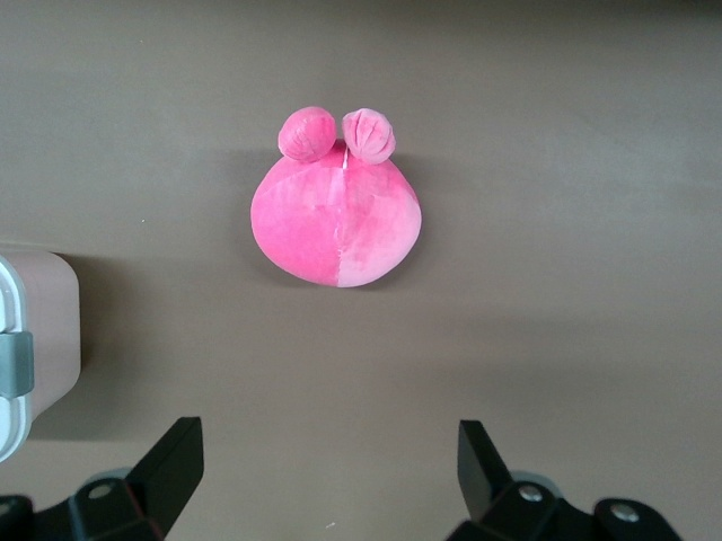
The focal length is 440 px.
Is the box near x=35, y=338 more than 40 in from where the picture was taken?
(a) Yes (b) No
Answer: (b)
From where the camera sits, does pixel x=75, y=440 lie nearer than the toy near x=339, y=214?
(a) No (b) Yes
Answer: (a)
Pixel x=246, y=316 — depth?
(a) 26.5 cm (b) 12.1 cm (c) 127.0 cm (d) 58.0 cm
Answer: (d)
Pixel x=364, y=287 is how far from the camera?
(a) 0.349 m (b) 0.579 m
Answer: (b)
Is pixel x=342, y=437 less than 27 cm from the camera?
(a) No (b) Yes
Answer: (a)
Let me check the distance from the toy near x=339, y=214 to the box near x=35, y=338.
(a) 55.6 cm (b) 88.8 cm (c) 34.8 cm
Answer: (c)
